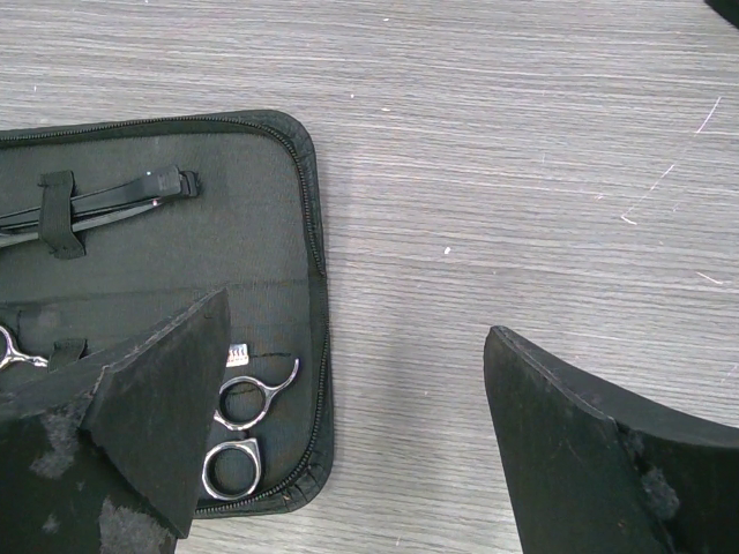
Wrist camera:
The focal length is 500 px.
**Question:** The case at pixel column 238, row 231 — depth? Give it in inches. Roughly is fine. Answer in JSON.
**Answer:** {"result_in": 10}

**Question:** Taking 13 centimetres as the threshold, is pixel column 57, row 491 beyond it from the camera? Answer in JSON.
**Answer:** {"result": false}

